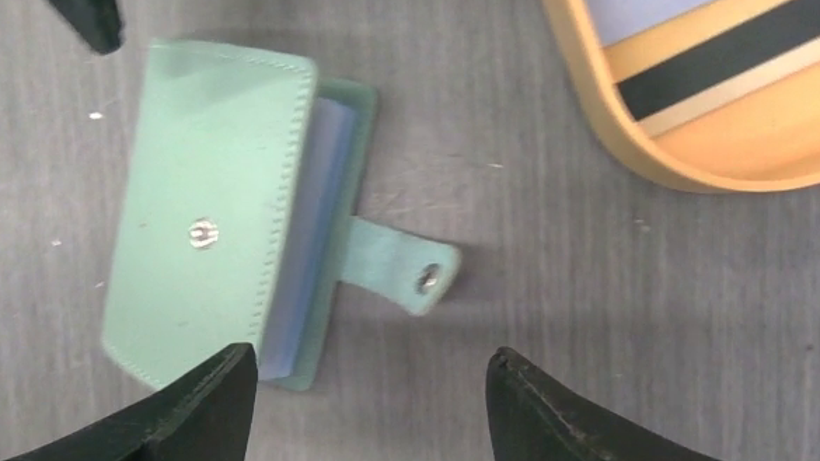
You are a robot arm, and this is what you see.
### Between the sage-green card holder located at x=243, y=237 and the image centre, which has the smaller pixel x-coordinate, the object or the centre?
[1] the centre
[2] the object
2

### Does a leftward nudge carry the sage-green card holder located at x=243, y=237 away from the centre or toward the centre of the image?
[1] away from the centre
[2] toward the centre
1

